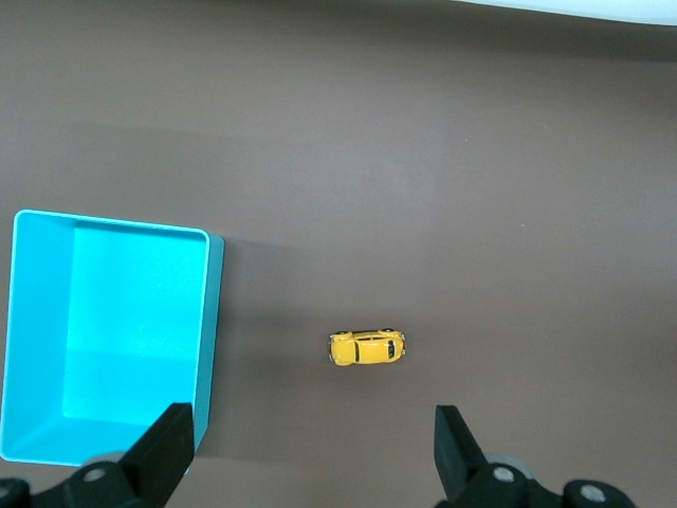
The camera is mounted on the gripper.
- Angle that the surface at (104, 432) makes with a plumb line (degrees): 5
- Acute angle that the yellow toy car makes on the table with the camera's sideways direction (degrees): 2
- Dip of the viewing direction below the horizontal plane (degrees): 87
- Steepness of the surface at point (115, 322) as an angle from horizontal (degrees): 1
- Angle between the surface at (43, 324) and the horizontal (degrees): 88
